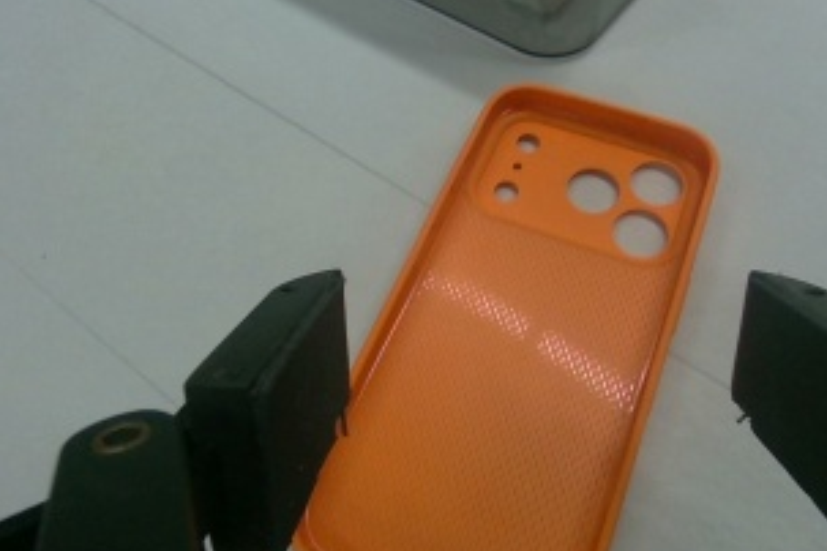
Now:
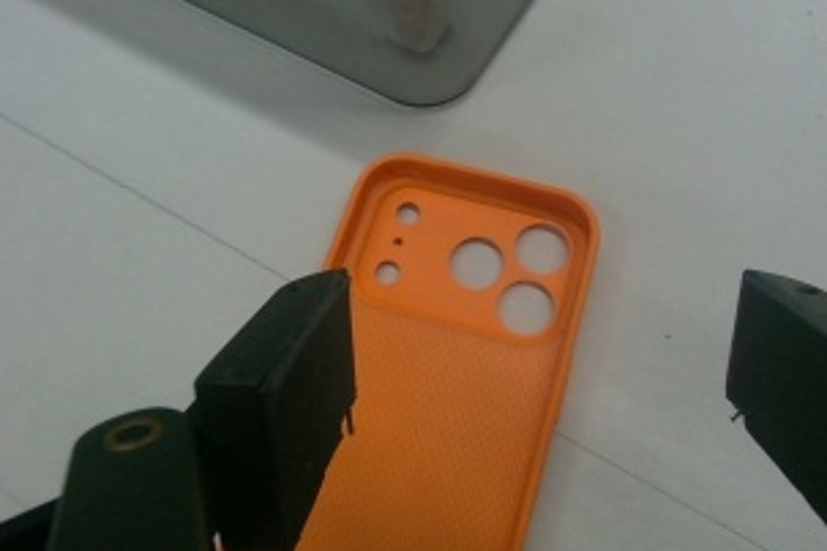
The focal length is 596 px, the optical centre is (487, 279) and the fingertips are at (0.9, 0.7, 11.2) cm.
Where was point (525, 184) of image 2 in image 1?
[648, 119]
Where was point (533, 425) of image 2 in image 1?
[647, 340]
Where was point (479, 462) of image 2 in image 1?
[590, 370]
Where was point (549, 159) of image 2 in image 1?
[665, 110]
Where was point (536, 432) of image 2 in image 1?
[650, 347]
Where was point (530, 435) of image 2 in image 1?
[644, 349]
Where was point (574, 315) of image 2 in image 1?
[690, 243]
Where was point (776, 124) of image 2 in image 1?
out of view
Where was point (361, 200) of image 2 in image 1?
[484, 128]
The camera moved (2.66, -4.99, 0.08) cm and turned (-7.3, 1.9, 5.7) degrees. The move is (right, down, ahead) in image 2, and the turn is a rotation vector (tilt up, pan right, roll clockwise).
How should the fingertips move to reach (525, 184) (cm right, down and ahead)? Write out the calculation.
In image 1: (648, 119)
Lens distortion: small
Without the rotation = (648, 119) rotated by (7.3, -1.9, -5.7) degrees = (613, 21)
Disparity in y = 21 - 184 = -163 px
Pixels from centre = 21 - 279 = -258 px
Depth = (focal length · move down - pixels from centre · move ahead) / disparity = (596 · (-4.99) - (-258) · 0.08) / (-163) = (-2974.04 - (-20.64)) / (-163) = -2953.4 / (-163) = 18.1 cm
Right of the camera = (x - centre x) · depth / focal length = (525 - 487) · 18.1 / 596 = 1.2 cm
Down from the camera = (y - centre y) · depth / focal length = (184 - 279) · 18.1 / 596 = -2.9 cm
Offset = (right, down, depth) - fingertips = (1.2, -2.9, 18.1) - (0.9, 0.7, 11.2) = (0.3, -3.6, 6.9) cm
Between the fingers? no
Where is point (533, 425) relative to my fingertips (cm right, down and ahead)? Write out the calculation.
In image 1: (647, 340)
Lens distortion: small
Without the rotation = (647, 340) rotated by (7.3, -1.9, -5.7) degrees = (627, 249)
Disparity in y = 249 - 425 = -176 px
Pixels from centre = 249 - 279 = -30 px
Depth = (focal length · move down - pixels from centre · move ahead) / disparity = (596 · (-4.99) - (-30) · 0.08) / (-176) = (-2974.04 - (-2.4)) / (-176) = -2971.64 / (-176) = 16.9 cm
Right of the camera = (x - centre x) · depth / focal length = (533 - 487) · 16.9 / 596 = 1.3 cm
Down from the camera = (y - centre y) · depth / focal length = (425 - 279) · 16.9 / 596 = 4.1 cm
Offset = (right, down, depth) - fingertips = (1.3, 4.1, 16.9) - (0.9, 0.7, 11.2) = (0.4, 3.4, 5.7) cm
Between the fingers? no
